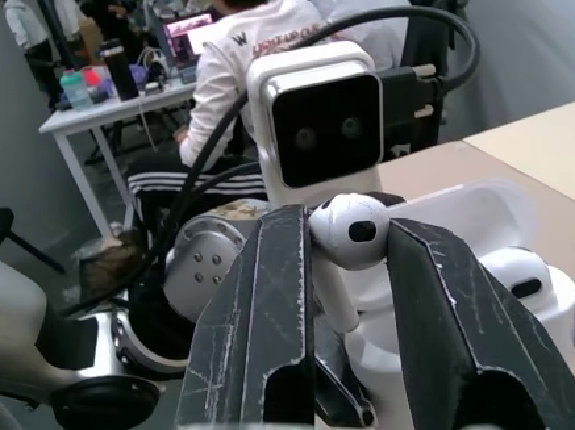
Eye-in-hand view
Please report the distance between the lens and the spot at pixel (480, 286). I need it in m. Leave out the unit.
0.072
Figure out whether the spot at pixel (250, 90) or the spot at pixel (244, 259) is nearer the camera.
spot at pixel (244, 259)
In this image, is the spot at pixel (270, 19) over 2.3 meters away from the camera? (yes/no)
no
